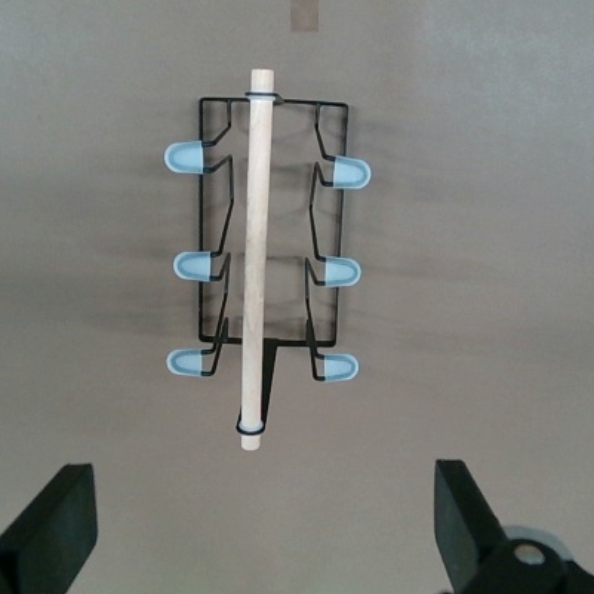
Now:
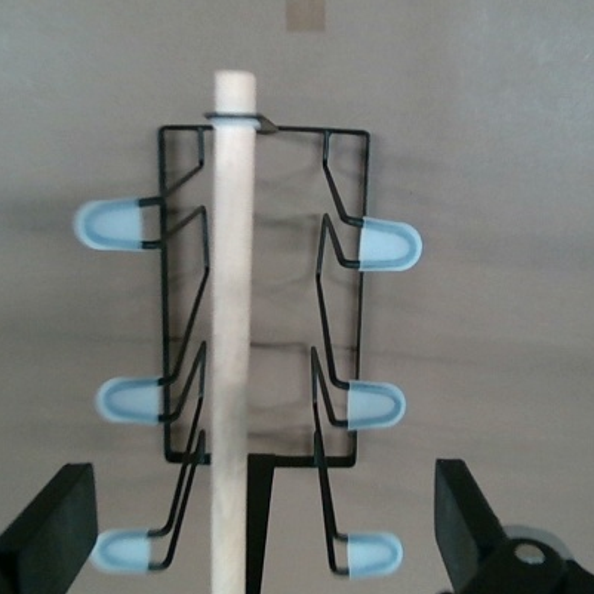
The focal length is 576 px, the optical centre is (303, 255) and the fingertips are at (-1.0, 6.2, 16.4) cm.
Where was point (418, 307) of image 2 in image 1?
[381, 231]
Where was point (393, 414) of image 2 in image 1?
[353, 277]
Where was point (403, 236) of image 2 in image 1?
[360, 167]
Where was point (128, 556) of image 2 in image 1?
[189, 366]
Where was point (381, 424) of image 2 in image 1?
[345, 284]
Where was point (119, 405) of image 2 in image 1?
[187, 268]
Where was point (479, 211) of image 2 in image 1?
[425, 162]
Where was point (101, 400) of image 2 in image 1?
[175, 266]
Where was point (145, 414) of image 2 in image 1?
[203, 273]
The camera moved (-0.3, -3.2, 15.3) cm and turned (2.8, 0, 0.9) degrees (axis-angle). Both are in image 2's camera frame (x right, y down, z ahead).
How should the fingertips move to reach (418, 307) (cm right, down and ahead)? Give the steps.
Match in image 1: (381, 231)
Lens distortion: small
Without the rotation = (381, 231) rotated by (-2.8, 0, -0.9) degrees = (381, 258)
Parallax in y = 258 - 307 = -49 px
Pixels from centre = 258 - 255 = 3 px
Depth = (focal length * move down - pixels from centre * move ahead) / parallax = (576 * (-3.2) - 3 * 15.3) / (-49) = (-1843.2 - 45.9) / (-49) = -1889.1 / (-49) = 38.6 cm
Right of the camera = (x - centre x) * depth / focal length = (418 - 303) * 38.6 / 576 = 7.7 cm
Down from the camera = (y - centre y) * depth / focal length = (307 - 255) * 38.6 / 576 = 3.5 cm
Offset = (right, down, depth) - fingertips = (7.7, 3.5, 38.6) - (-1.0, 6.2, 16.4) = (8.7, -2.7, 22.2) cm
Between the fingers? no
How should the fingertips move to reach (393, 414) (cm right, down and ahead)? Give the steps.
Match in image 1: (353, 277)
Lens distortion: small
Without the rotation = (353, 277) rotated by (-2.8, 0, -0.9) degrees = (354, 304)
Parallax in y = 304 - 414 = -110 px
Pixels from centre = 304 - 255 = 49 px
Depth = (focal length * move down - pixels from centre * move ahead) / parallax = (576 * (-3.2) - 49 * 15.3) / (-110) = (-1843.2 - 749.7) / (-110) = -2592.9 / (-110) = 23.6 cm
Right of the camera = (x - centre x) * depth / focal length = (393 - 303) * 23.6 / 576 = 3.7 cm
Down from the camera = (y - centre y) * depth / focal length = (414 - 255) * 23.6 / 576 = 6.5 cm
Offset = (right, down, depth) - fingertips = (3.7, 6.5, 23.6) - (-1.0, 6.2, 16.4) = (4.7, 0.3, 7.2) cm
Between the fingers? no
